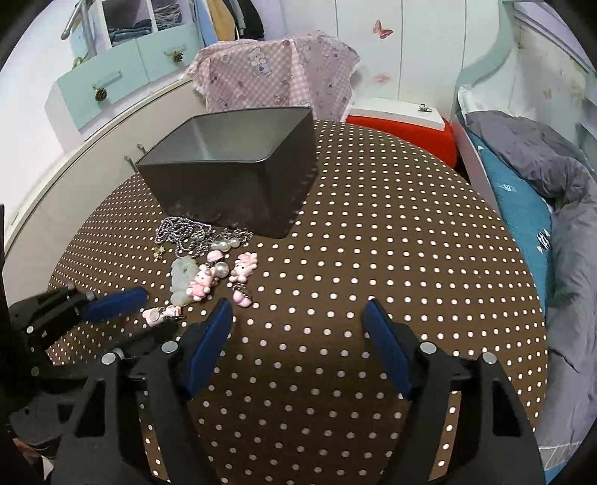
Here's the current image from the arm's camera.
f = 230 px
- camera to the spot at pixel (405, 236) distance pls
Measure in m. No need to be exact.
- approximately 0.16 m
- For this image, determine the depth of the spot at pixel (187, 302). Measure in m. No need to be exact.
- approximately 0.15 m
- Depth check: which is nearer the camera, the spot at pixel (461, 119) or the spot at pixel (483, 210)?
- the spot at pixel (483, 210)
